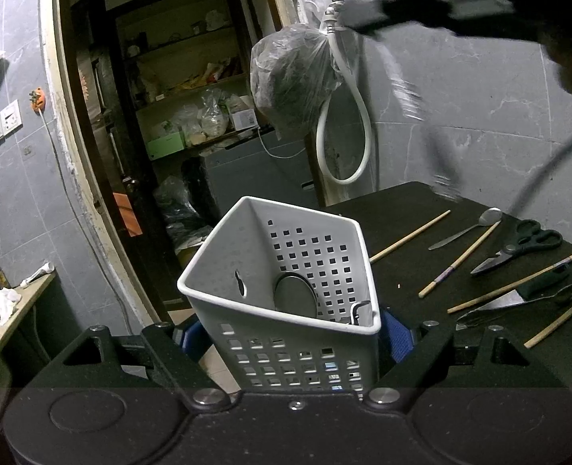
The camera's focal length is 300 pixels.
Between the surface at [249, 258] and the surface at [277, 181], the one that lies farther from the camera is the surface at [277, 181].
Along the camera's viewing axis, the surface at [473, 98] is 0.422 meters out.
Relative to the camera, the surface at [169, 96] sits at a depth of 1.780 meters.
The surface at [417, 271] appears at a camera distance of 0.372 meters.
Between the surface at [389, 146] and the surface at [532, 192], the nearer to the camera turns out to be the surface at [532, 192].
